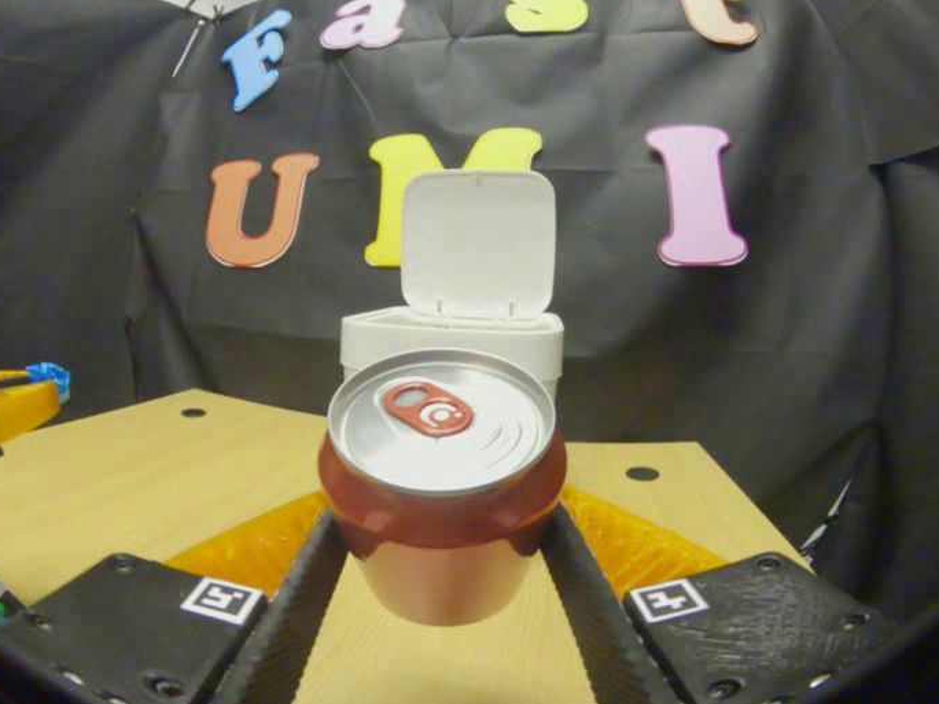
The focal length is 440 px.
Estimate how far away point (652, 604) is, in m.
0.060
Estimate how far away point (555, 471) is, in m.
0.108
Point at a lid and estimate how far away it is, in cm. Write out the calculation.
Pixel: (477, 212)
Edges: (402, 242), (555, 246)
Size in pixels = √((555 − 402)² + (246 − 242)²) = 153 px
Real size ≈ 18.8 cm
Distance from the camera = focal length × real size ÷ size in pixels = 440 × 18.8 ÷ 153 = 54.1 cm
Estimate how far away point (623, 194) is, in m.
0.724
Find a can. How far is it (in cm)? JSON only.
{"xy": [439, 445], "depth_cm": 10.2}
